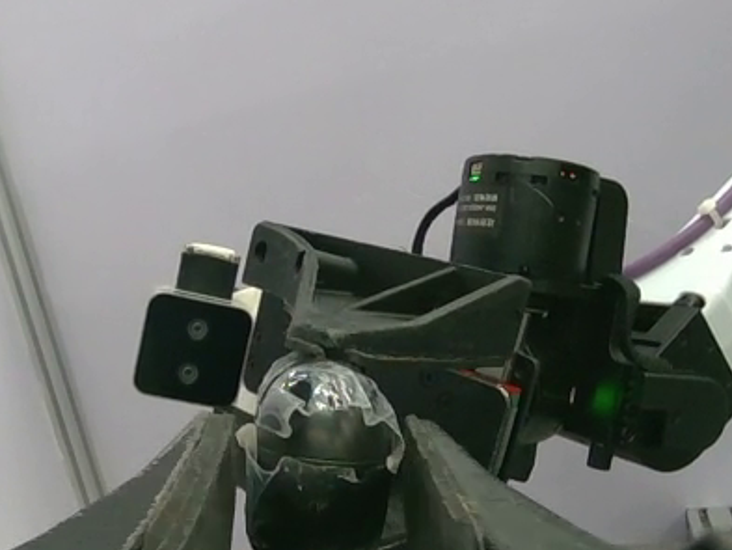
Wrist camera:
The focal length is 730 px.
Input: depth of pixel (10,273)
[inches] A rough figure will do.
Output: 35 inches
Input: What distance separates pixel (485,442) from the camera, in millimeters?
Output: 207 millimeters
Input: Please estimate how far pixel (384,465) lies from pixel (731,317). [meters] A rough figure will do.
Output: 0.27 meters
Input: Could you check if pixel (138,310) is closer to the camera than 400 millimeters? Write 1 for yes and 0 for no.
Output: 0
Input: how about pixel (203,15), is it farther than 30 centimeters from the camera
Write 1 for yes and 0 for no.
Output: 1
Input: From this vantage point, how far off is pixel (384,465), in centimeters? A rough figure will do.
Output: 12 centimeters
